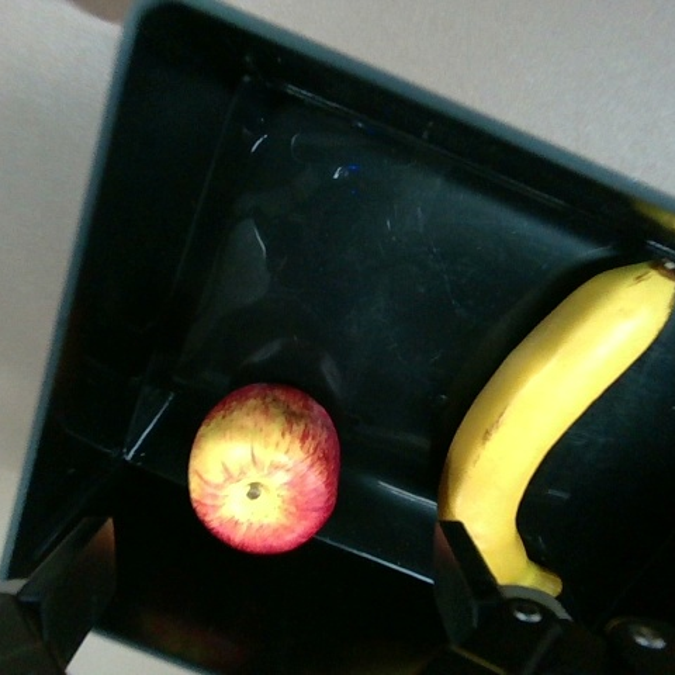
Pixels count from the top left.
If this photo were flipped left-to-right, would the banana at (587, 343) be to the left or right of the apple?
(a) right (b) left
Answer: b
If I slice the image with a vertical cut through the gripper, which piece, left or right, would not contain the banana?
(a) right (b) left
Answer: b
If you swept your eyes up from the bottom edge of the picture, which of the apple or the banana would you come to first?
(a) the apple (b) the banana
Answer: a
